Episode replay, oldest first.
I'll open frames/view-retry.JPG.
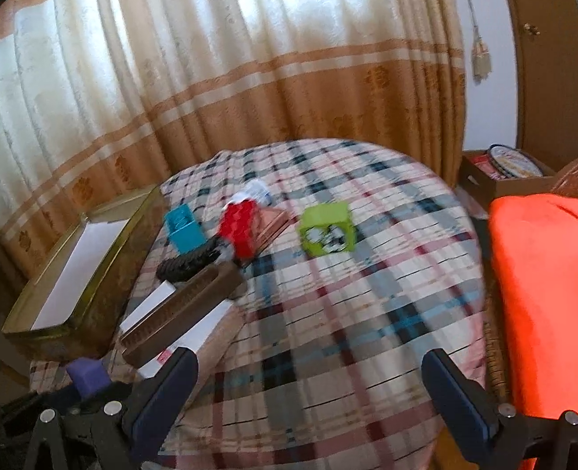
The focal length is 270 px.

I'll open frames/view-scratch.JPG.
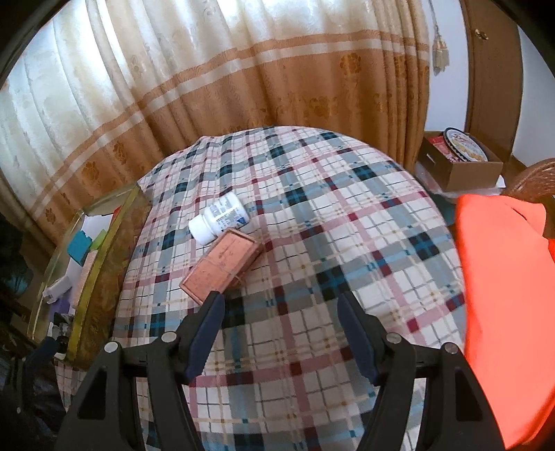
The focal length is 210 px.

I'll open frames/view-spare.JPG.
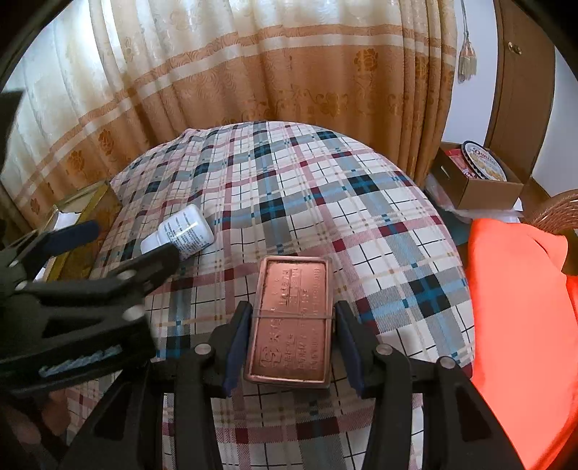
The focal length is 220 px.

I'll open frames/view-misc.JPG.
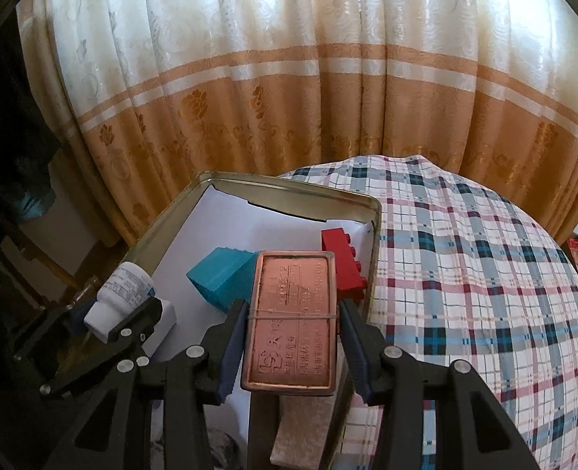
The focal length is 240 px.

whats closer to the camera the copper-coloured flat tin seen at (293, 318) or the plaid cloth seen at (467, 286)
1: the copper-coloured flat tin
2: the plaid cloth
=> 1
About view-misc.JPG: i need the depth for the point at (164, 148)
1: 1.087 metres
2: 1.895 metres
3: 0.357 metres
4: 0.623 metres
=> 4
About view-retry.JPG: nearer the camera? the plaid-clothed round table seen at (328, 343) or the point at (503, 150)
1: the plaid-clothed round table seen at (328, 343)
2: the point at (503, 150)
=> 1
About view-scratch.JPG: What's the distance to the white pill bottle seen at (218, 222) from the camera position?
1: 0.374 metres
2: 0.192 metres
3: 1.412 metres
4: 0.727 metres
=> 2
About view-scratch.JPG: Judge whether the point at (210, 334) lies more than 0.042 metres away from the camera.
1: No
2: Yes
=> 2
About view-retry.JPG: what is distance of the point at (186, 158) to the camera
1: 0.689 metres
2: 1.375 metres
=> 1
